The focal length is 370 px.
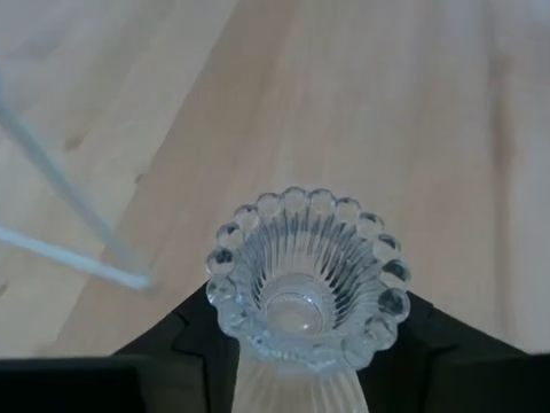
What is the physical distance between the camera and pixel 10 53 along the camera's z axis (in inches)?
10.07

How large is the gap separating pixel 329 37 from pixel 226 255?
0.250m

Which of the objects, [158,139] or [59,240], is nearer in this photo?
[59,240]

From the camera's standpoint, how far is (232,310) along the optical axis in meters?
0.077

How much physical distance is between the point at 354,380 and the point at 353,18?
26.0cm

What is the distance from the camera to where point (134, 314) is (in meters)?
0.165

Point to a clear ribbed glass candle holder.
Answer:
[306, 275]

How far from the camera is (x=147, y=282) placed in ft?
0.568

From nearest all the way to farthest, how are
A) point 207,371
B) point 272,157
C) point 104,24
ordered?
point 207,371
point 272,157
point 104,24

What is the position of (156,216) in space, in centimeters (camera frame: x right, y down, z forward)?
(-6.3, 0.5, 19.2)

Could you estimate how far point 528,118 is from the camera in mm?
245

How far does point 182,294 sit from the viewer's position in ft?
0.563

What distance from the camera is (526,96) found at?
0.256 m

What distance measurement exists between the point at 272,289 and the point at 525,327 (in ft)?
0.466

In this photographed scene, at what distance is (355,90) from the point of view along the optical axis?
0.251 meters

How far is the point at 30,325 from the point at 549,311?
23.8 centimetres

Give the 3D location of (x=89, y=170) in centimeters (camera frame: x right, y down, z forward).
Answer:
(-10.6, -2.1, 20.5)

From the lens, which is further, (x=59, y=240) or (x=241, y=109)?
(x=241, y=109)
